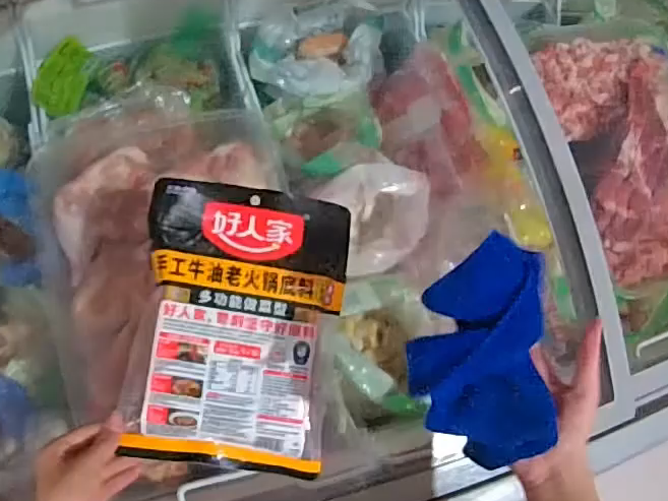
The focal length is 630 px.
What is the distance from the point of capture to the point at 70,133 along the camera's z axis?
27.50 inches

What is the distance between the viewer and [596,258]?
66.1 centimetres

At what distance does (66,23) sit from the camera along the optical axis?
0.738 metres

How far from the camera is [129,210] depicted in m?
0.687

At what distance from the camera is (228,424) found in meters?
0.508

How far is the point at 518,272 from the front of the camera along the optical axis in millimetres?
438

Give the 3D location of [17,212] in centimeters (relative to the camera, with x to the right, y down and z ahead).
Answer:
(-37.1, -5.1, 67.2)

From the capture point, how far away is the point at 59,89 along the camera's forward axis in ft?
2.618

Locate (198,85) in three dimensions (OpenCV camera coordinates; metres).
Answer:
(-0.187, -0.236, 0.852)

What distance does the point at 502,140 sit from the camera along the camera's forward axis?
0.851 m

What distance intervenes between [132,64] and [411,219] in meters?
0.445

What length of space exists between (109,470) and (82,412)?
0.145m

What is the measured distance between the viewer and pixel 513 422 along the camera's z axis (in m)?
0.425

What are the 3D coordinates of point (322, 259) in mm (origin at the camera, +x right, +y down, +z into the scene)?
(-10, 8, 570)

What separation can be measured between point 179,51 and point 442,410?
2.134 ft
